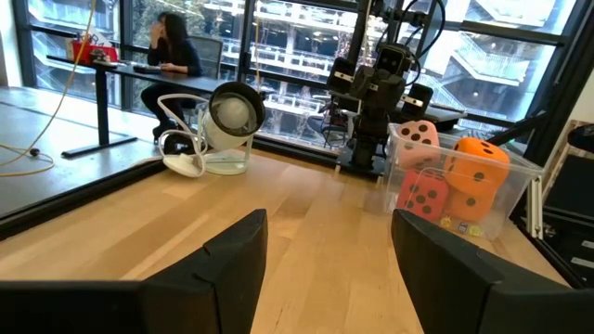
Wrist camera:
| the red die at column 425, row 188 L/R | right |
| lateral move to align with the orange die at column 475, row 175 | 263 millimeters to the right |
